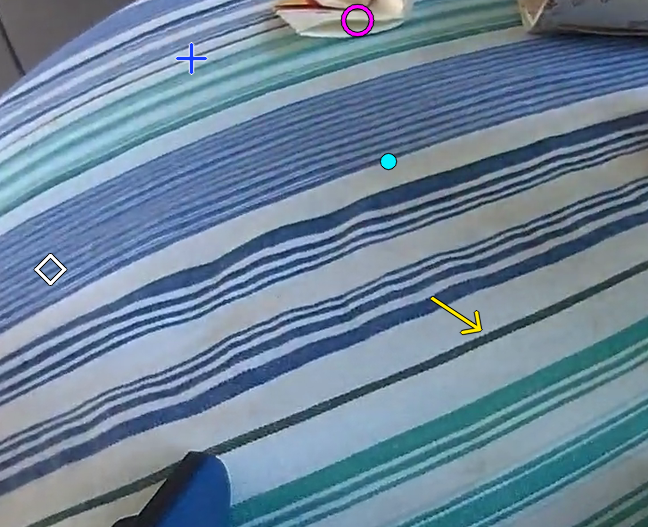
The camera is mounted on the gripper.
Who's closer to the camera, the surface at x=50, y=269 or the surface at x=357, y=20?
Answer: surface at x=50, y=269
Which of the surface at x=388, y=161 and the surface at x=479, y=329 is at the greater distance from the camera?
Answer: surface at x=388, y=161
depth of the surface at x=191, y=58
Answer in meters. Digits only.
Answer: 0.237
